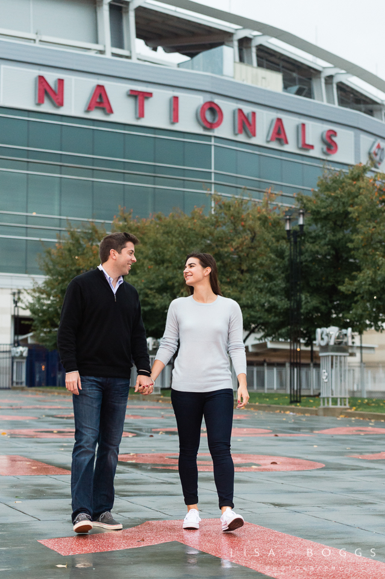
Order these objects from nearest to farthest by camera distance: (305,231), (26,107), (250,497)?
1. (250,497)
2. (305,231)
3. (26,107)

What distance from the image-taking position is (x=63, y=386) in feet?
169

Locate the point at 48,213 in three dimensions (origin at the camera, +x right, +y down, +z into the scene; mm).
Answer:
(-8816, -4666, 49125)

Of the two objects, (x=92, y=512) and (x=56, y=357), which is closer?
(x=92, y=512)

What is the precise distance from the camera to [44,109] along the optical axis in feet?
160

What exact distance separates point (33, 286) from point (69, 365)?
136 feet

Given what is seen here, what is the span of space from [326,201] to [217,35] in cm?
2754

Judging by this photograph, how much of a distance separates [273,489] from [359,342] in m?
46.1

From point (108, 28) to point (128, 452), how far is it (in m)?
44.8

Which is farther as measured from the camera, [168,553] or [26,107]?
[26,107]

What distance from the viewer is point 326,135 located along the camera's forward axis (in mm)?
57406

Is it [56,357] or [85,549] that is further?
[56,357]

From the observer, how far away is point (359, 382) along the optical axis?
34375mm

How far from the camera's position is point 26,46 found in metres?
48.3

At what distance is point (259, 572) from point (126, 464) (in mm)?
5327

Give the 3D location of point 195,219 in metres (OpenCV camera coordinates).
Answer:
(0.13, -3.10, 35.69)

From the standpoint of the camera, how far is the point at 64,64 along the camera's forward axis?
4922 centimetres

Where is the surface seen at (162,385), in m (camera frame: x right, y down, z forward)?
(-1.35, 4.37, 36.69)

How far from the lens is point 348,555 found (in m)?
4.79

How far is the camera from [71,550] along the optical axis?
4.82 m

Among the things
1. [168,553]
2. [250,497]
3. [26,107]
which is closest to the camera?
[168,553]

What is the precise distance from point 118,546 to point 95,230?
39654 mm

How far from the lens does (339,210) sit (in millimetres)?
31953
